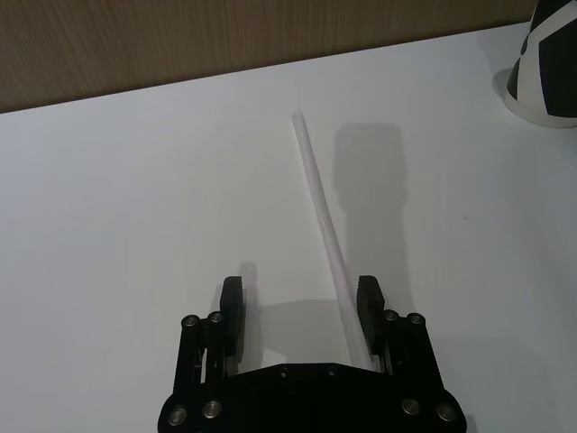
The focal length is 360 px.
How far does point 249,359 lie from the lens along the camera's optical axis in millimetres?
165

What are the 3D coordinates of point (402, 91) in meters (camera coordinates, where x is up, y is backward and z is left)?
(0.112, -0.313, -0.102)

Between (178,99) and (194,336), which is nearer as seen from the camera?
(194,336)

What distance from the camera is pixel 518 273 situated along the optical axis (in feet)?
0.630

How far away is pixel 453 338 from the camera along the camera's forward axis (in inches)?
6.64

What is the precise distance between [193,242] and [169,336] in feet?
0.185

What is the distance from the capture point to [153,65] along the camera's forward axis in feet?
1.005

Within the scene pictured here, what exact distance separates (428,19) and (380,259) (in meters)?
0.309

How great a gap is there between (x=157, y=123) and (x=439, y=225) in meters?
0.222

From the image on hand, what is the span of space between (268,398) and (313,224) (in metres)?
0.124

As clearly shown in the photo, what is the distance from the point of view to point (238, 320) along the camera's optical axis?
0.157 metres

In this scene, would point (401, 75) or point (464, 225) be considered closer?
point (464, 225)

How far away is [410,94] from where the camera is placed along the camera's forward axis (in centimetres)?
31.0

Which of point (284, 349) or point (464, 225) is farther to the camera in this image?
point (464, 225)

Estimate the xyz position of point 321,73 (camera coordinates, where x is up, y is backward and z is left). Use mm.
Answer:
(137, -334, -32)

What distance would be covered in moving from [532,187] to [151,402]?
259 millimetres

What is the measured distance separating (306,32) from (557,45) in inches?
7.90

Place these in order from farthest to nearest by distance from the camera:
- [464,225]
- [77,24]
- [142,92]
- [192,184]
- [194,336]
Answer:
[142,92] → [77,24] → [192,184] → [464,225] → [194,336]

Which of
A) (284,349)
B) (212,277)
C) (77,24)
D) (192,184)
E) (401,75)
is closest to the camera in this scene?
(284,349)

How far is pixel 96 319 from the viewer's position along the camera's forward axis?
176mm

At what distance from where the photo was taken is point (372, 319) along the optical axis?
0.495 ft

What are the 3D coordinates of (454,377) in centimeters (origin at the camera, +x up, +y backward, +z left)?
(-7.1, -15.7, -7.5)

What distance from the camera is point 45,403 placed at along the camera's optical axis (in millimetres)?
151
